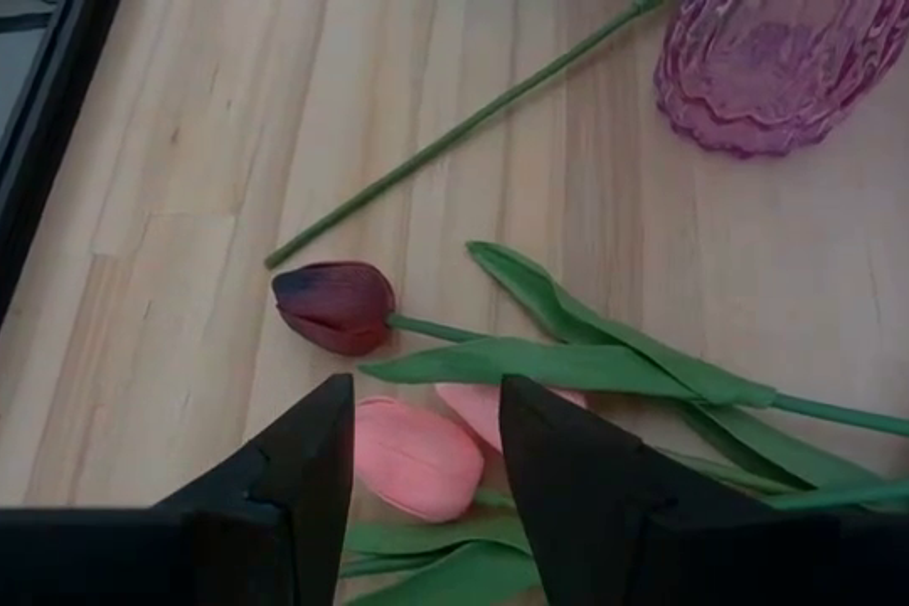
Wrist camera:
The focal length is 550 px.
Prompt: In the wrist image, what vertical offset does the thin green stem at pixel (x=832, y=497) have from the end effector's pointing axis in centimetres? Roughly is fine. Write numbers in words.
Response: Down five centimetres.

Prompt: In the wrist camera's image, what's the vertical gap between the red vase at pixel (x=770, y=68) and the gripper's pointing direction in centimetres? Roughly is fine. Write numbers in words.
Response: Up seven centimetres.

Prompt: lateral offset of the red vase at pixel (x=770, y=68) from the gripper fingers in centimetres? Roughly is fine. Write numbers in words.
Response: Right eleven centimetres.

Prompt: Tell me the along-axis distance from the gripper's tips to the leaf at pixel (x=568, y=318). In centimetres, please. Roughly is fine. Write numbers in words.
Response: Eight centimetres.

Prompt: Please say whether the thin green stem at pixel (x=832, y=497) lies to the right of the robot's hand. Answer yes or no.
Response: Yes.

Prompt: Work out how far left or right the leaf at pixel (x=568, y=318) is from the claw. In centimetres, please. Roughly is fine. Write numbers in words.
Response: Right five centimetres.

